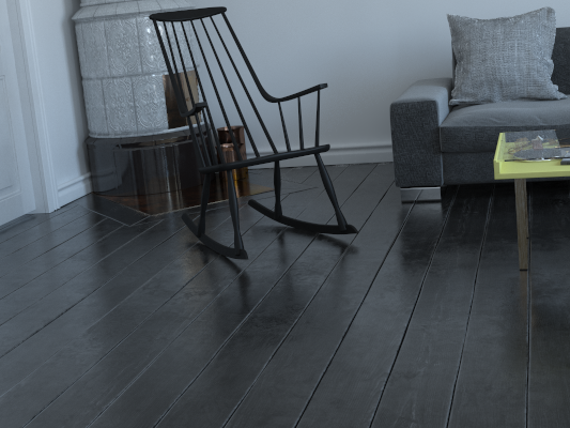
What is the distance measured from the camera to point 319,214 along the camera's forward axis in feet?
14.6

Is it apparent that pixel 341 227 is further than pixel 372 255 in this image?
Yes

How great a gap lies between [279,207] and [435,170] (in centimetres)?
76

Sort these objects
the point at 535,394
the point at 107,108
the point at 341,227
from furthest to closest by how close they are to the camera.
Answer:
the point at 107,108
the point at 341,227
the point at 535,394

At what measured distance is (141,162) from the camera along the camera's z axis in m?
5.28

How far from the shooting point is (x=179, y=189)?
5.38 m

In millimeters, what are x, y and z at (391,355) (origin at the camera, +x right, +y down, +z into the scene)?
(292, 389, 2634)

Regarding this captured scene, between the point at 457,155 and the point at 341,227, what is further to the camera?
the point at 457,155

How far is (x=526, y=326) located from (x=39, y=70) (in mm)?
3216

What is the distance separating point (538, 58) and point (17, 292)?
8.93ft

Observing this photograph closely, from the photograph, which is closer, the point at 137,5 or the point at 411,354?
the point at 411,354

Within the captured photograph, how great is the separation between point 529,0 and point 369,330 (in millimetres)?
3040

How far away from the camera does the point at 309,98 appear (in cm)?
567

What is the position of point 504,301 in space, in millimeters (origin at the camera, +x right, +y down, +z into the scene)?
(680, 270, 2996)

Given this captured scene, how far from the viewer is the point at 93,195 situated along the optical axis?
5482 millimetres

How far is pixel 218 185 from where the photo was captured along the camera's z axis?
5394mm

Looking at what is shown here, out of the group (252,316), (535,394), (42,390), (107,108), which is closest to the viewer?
(535,394)

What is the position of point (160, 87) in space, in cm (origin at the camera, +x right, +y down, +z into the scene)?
(-70, -71, 525)

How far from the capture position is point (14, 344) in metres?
3.00

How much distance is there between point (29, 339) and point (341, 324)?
1012mm

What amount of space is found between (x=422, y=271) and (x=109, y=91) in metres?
2.54

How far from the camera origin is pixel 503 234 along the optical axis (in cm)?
377

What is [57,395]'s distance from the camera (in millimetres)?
2553
